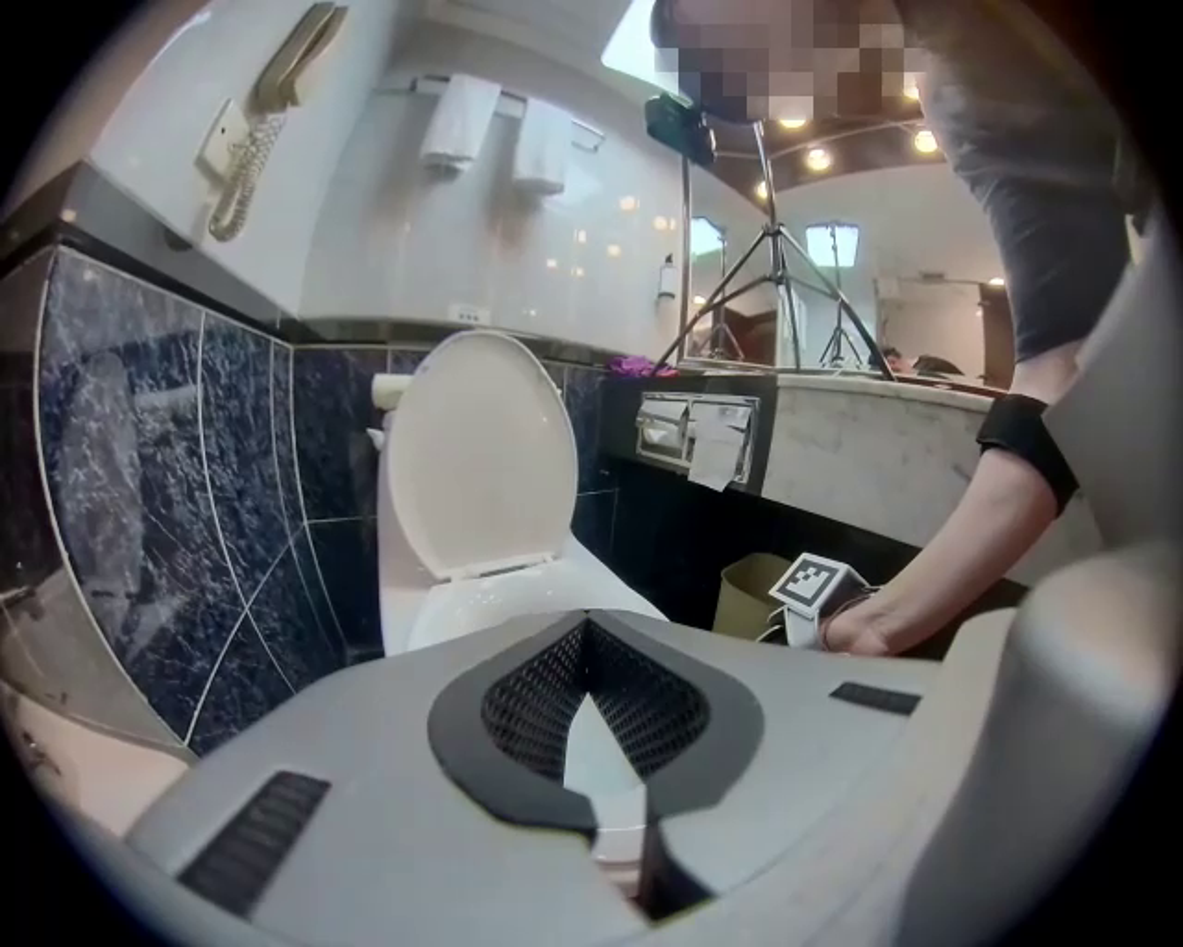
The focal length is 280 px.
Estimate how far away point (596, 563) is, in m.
0.570
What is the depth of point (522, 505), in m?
0.528
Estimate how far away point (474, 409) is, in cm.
48.3
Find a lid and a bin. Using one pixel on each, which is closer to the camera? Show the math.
Lid: at (483, 468), depth ≈ 49.2 cm
Bin: at (745, 603), depth ≈ 58.9 cm
Comparison: 49.2 < 58.9
Answer: lid
